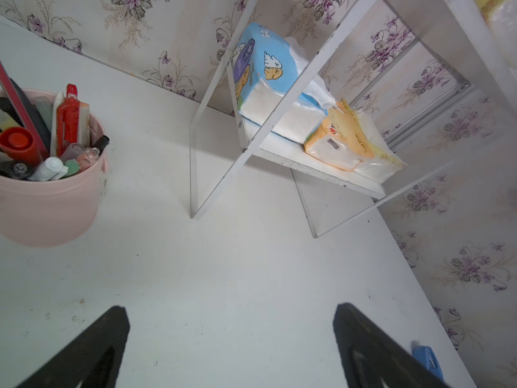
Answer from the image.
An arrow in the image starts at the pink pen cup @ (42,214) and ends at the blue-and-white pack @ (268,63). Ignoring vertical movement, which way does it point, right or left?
right

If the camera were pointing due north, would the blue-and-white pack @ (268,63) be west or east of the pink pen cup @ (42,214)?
east

